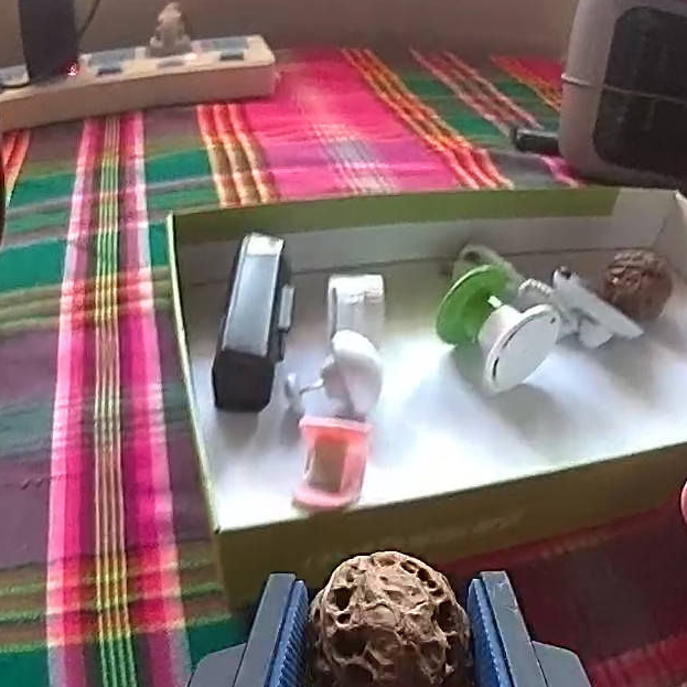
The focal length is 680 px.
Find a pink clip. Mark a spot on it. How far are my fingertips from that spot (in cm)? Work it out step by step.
Where the fingertips would meet: pixel (383, 597), depth: about 13.1 cm
Pink clip: pixel (339, 443), depth: about 16.8 cm
Forward = object depth - fingertip depth = 16.8 - 13.1 = 3.7 cm
Right of the fingertips: about -1.1 cm
Down from the fingertips: about -2.9 cm
Straight-line distance = sqrt(forward^2 + right^2 + down^2) = sqrt(3.7^2 + (-1.1)^2 + (-2.9)^2) = 4.8 cm
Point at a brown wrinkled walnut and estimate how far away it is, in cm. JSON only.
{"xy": [387, 623], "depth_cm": 10.5}
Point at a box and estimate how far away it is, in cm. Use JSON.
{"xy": [608, 429], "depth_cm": 23.3}
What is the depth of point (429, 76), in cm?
48.8
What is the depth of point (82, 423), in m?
0.211
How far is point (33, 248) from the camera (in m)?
0.277
